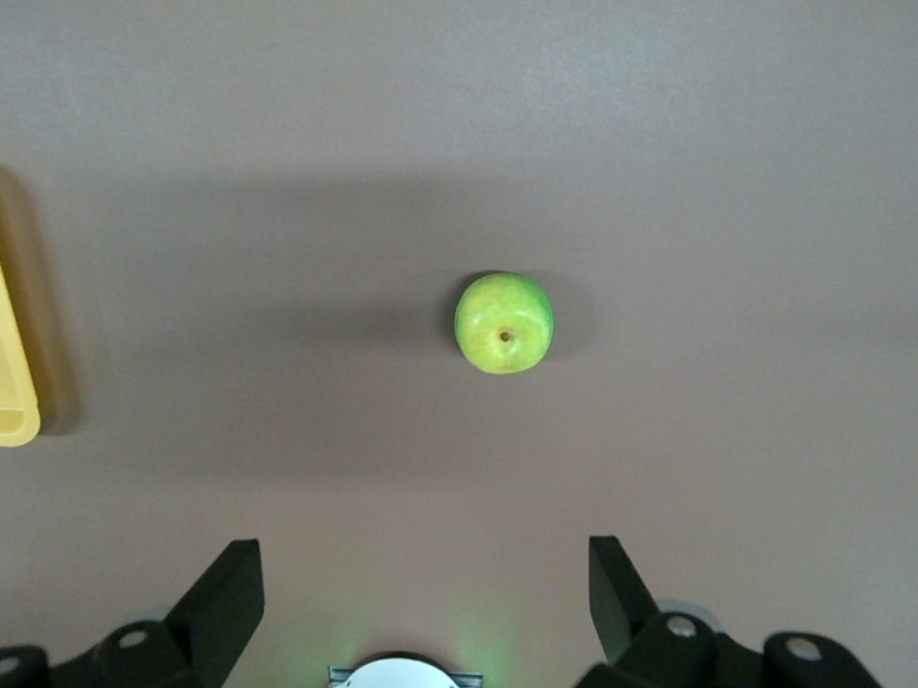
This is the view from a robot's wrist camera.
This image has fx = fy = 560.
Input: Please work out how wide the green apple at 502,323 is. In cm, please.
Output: Approximately 7.9 cm.
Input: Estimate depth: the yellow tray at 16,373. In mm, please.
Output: I'd estimate 500 mm.
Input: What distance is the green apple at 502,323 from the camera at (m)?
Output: Depth: 0.433 m.
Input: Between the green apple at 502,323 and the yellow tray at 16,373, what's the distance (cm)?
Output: roughly 44.4 cm
